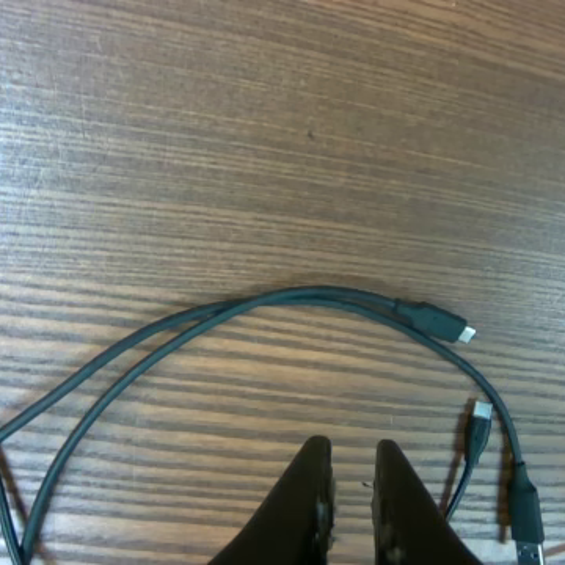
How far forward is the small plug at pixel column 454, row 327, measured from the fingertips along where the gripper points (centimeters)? Approx. 11.8 cm
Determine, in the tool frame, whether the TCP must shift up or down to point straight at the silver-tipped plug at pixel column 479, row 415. Down
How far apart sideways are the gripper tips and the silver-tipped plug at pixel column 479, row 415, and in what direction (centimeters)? 5.6 cm to the right
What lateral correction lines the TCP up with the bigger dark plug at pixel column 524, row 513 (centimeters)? 7.8 cm to the right
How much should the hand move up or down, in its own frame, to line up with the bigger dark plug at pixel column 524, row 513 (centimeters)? 12.8 cm down
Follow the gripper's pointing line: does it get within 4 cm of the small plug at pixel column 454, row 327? No
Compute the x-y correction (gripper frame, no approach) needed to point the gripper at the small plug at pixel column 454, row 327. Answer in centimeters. 4.1 cm to the right; 4.1 cm down
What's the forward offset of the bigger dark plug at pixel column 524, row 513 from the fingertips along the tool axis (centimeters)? Approx. 9.4 cm
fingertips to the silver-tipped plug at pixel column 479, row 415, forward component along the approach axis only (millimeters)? Approx. 112 mm
